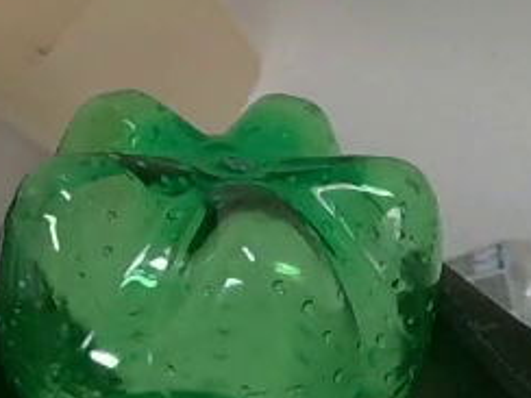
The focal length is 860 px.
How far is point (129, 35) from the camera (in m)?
0.717
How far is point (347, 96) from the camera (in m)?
0.756
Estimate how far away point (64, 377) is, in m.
0.105
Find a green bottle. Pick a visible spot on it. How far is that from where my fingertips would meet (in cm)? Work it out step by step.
Where the fingertips would meet: at (222, 274), depth ≈ 14.9 cm
Green bottle: at (216, 296), depth ≈ 10.1 cm
Forward = object depth - fingertip depth = 10.1 - 14.9 = -4.8 cm
Right of the fingertips ≈ 0.1 cm
Down from the fingertips ≈ -0.3 cm
Straight-line distance = sqrt(forward^2 + right^2 + down^2) = sqrt((-4.8)^2 + 0.1^2 + (-0.3)^2) = 4.8 cm
